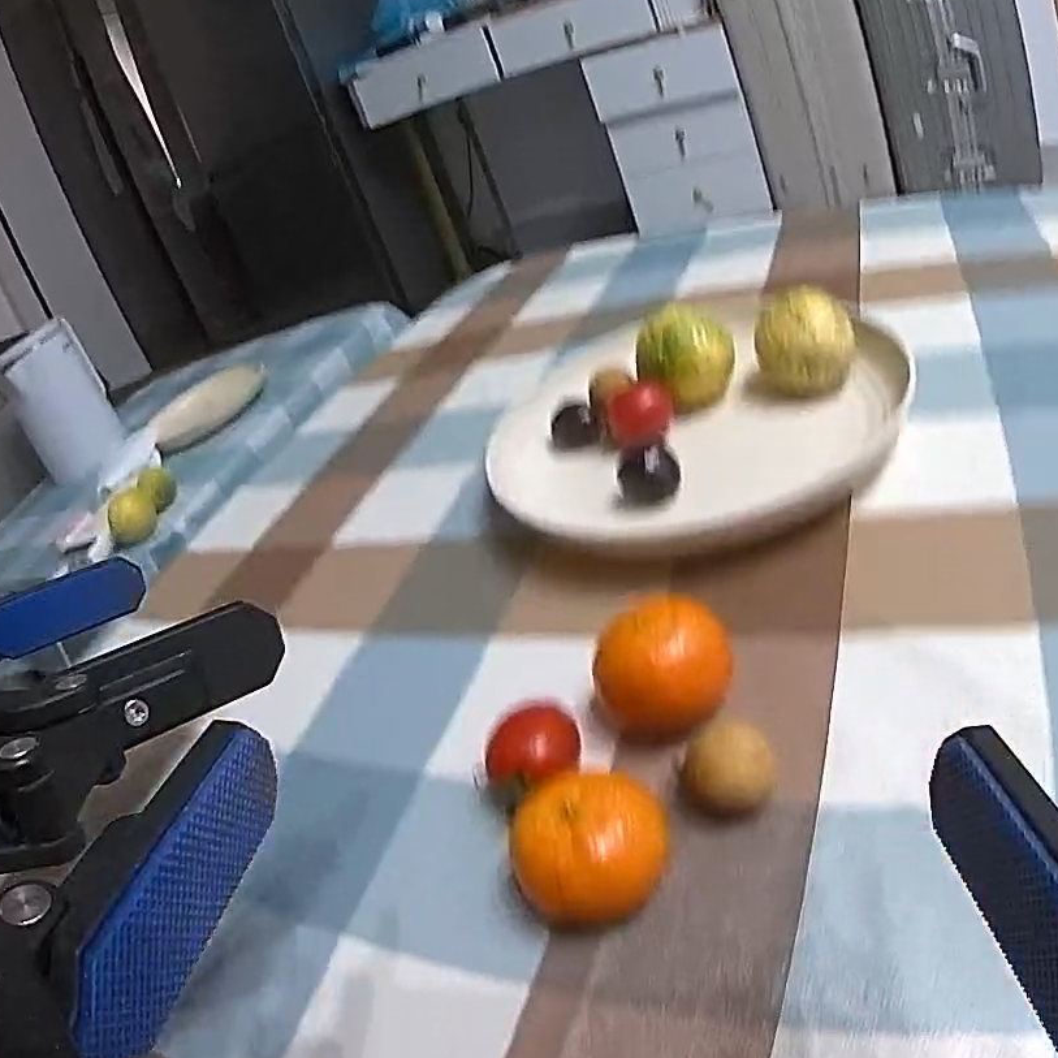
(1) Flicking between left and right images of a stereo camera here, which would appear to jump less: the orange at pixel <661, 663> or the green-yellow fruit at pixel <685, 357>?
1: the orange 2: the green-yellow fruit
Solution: 2: the green-yellow fruit
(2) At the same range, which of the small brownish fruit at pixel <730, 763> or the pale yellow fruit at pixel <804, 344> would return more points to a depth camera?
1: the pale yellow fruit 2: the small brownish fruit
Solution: 1: the pale yellow fruit
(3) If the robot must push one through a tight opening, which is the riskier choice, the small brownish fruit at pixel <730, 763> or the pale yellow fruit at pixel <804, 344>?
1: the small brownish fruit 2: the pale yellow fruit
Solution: 2: the pale yellow fruit
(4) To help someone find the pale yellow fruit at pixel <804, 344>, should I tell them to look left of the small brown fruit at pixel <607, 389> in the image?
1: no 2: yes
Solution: 1: no
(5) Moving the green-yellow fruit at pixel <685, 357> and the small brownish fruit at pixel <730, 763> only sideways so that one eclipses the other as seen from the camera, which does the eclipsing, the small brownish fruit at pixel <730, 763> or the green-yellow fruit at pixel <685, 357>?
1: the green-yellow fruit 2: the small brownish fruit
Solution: 2: the small brownish fruit
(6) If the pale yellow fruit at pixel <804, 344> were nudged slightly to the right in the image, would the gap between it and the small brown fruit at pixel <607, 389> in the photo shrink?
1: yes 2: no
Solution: 2: no
